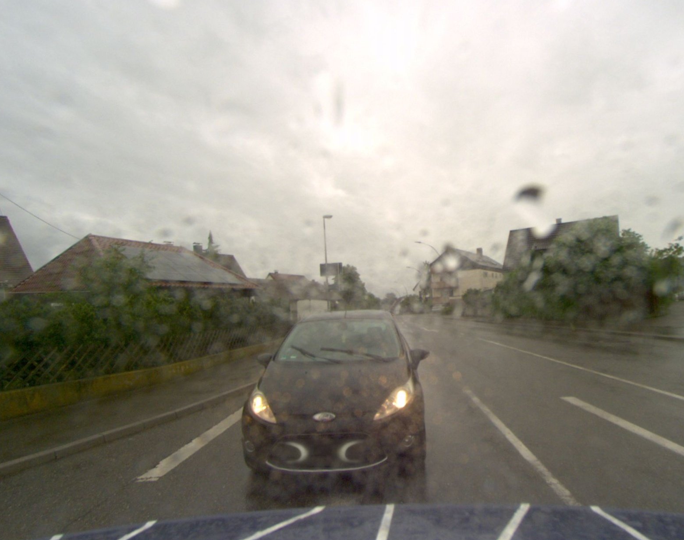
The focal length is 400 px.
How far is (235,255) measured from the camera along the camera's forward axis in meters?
58.6

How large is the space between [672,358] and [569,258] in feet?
39.8

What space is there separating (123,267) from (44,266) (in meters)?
10.2

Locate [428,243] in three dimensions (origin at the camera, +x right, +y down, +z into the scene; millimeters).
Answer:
(11919, -3416, 52613)

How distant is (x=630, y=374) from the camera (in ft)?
24.9

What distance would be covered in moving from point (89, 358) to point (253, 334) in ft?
17.8

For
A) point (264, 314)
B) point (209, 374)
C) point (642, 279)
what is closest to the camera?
point (209, 374)

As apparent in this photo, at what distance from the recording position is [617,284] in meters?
19.1

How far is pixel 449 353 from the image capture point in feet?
39.5

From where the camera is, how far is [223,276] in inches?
832

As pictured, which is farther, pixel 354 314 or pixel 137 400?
pixel 354 314

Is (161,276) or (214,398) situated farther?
(161,276)

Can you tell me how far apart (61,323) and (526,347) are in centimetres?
1226

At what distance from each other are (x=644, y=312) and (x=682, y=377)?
47.9 feet

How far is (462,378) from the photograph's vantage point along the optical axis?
8.17m

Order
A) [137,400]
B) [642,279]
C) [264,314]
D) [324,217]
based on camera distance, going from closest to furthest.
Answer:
[137,400] < [264,314] < [642,279] < [324,217]

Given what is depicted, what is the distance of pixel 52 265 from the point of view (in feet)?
64.3

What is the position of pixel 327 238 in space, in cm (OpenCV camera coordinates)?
(-77, -218, 2897)

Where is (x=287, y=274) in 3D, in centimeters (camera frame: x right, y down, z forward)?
(-973, 105, 7764)

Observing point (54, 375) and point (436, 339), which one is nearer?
point (54, 375)

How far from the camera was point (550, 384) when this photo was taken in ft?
23.2

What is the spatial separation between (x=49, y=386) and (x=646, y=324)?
21.1 meters

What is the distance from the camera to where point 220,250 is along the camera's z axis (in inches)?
1860
